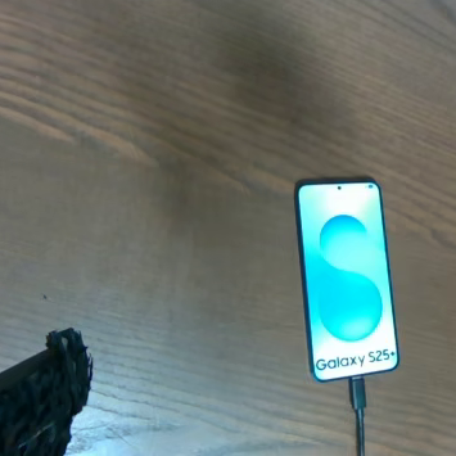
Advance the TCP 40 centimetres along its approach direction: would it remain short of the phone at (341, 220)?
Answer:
No.
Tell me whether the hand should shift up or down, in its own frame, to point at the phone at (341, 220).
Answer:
Down.
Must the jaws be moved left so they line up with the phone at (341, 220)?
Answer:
No.
